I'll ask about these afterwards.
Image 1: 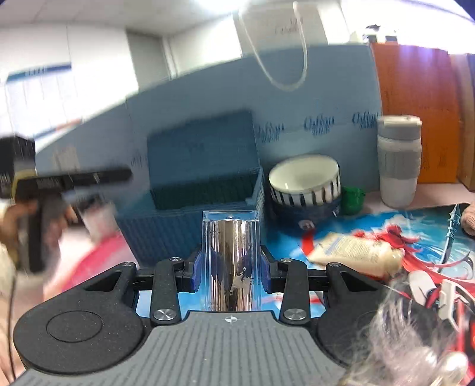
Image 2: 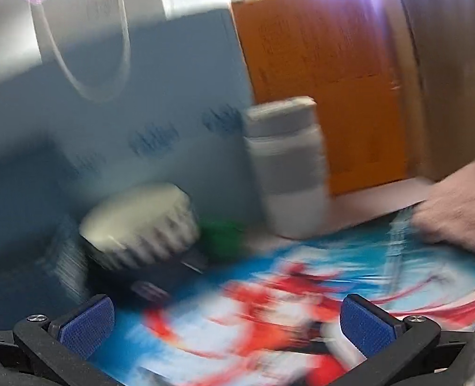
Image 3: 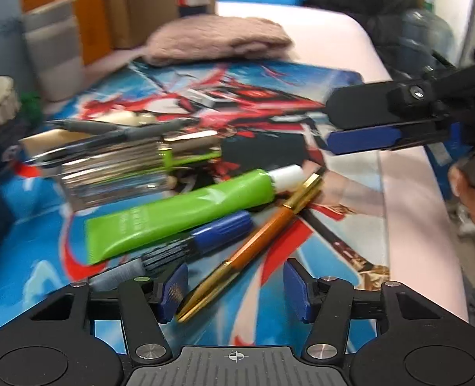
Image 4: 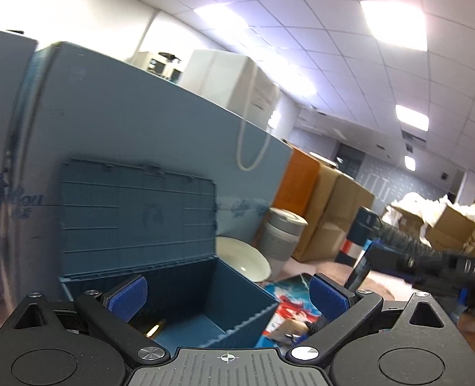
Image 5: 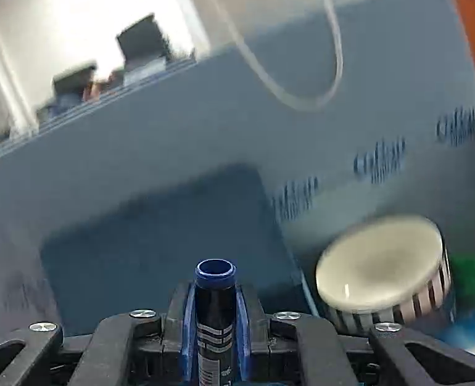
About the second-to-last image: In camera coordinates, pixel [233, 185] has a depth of 0.396 m.
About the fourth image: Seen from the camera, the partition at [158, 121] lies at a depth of 0.246 m.
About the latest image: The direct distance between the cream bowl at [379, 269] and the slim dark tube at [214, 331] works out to 0.253 m.
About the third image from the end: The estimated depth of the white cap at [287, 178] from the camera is 0.203 m.
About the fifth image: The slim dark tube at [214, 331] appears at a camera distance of 0.116 m.
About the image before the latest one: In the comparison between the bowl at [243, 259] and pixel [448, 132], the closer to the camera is the bowl at [243, 259].
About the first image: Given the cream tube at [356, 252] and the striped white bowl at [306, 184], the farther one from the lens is the striped white bowl.
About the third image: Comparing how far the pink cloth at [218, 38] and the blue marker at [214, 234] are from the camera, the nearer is the blue marker.
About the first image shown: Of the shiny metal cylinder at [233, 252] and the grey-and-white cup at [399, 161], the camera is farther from the grey-and-white cup.
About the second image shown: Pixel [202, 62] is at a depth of 0.374 m.
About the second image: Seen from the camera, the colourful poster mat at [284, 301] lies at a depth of 0.283 m.
